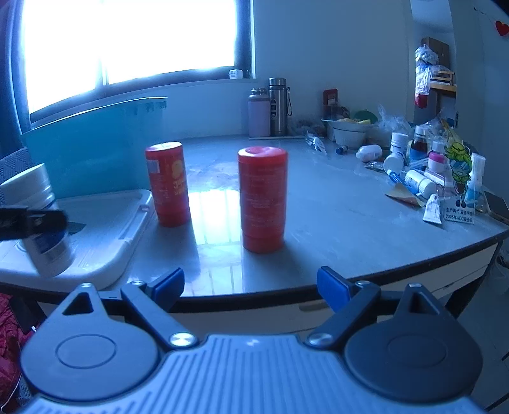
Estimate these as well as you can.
Q: With the gripper fingers opening to 7 cm, is the red-capped bottle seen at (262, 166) too wide to fit between them?
A: No.
Q: To get the grey lid seen at (273, 81) onto the white lid seen at (426, 186), is the required image direction down or up?
A: down
Q: Which way must the white lid seen at (426, 186) move to reach the grey lid seen at (273, 81), left or right?
A: left
